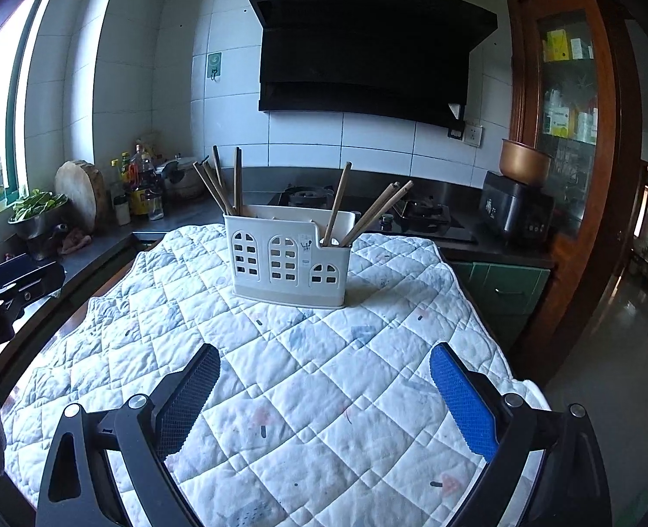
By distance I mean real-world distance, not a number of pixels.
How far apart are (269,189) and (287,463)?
1.138 meters

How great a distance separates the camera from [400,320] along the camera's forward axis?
406mm

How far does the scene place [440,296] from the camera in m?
0.465

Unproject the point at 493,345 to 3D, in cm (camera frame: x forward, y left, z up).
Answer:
(34.0, -26.3, -12.5)

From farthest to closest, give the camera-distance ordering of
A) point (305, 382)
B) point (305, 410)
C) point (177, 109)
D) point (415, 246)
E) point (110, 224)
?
point (177, 109) → point (110, 224) → point (415, 246) → point (305, 382) → point (305, 410)

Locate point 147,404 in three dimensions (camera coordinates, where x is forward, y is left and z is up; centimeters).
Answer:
(6.1, 5.5, -4.3)

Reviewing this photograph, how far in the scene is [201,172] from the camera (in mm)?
322

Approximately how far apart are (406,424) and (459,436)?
0.065m

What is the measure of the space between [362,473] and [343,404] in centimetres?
8.8

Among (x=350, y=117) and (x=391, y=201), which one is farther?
(x=350, y=117)

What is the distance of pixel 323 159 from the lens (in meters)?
1.143

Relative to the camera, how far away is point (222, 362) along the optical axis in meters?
0.306

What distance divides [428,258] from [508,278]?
42.9cm

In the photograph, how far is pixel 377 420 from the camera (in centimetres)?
24.9

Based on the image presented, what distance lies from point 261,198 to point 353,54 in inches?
28.83

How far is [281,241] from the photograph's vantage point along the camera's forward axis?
0.374m

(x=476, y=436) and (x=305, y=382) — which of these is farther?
(x=305, y=382)

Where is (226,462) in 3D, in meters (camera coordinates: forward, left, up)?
(0.191, 0.094, -0.189)

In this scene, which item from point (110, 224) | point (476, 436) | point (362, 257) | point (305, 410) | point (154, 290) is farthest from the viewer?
point (110, 224)

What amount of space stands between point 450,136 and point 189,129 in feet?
4.090

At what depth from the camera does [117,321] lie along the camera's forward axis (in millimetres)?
344

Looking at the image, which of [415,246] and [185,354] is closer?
[185,354]

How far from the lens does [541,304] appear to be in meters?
0.806
